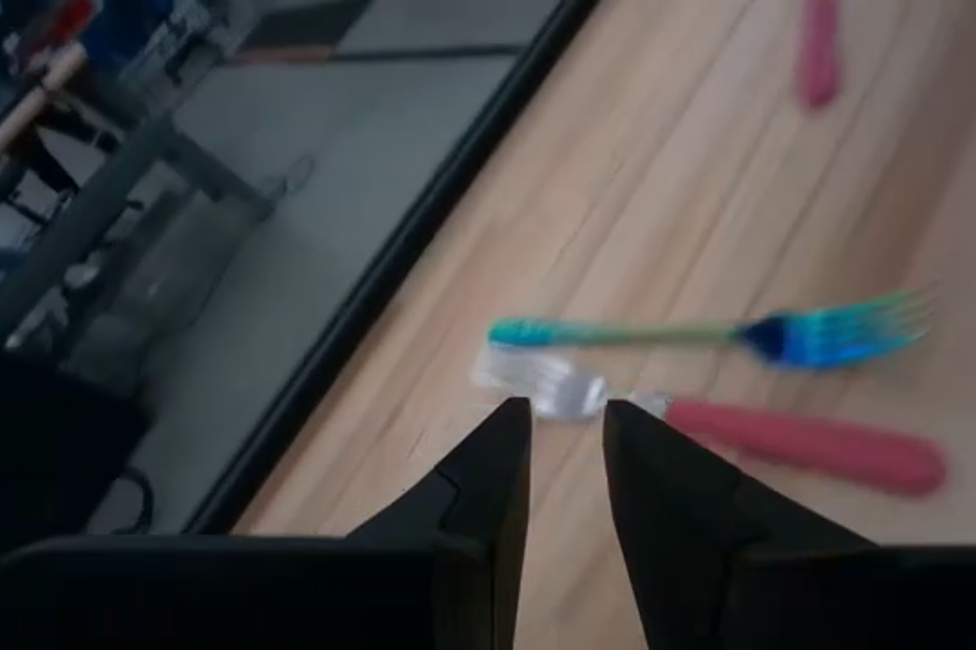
lateral/vertical alignment correction for the red handle at [868, 454]
No need to be exact. Don't use digits.
Answer:
right by eleven centimetres; down by six centimetres
how far is the red handle at [868, 454] in front of gripper along the direction its pointing
No need to be exact. Don't use digits.
Answer:
eight centimetres
